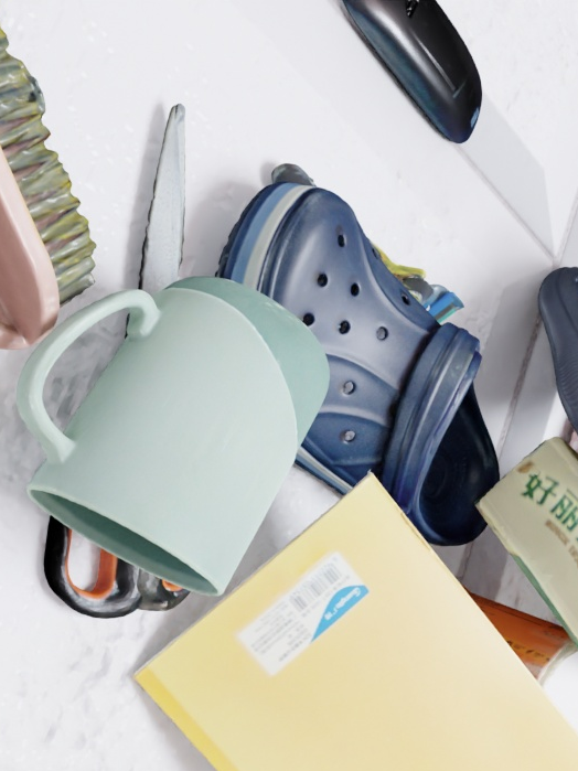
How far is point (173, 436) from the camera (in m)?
0.35
